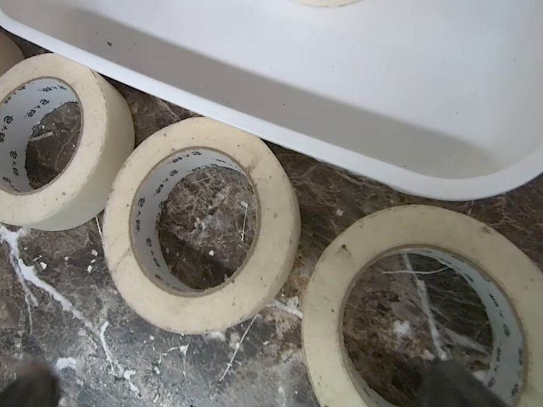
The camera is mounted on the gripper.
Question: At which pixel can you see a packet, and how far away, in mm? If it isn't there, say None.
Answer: None

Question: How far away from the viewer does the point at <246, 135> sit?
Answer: About 221mm.

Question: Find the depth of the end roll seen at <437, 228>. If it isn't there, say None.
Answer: Roughly 196mm from the viewpoint.

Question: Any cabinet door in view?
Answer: No.

